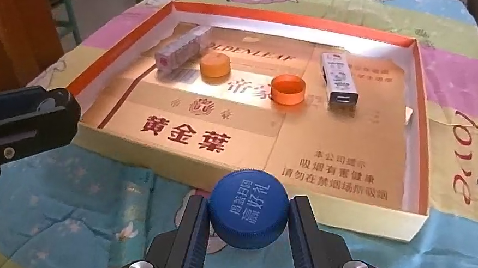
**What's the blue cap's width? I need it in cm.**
2.8 centimeters

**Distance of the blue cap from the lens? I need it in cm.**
11.8 centimeters

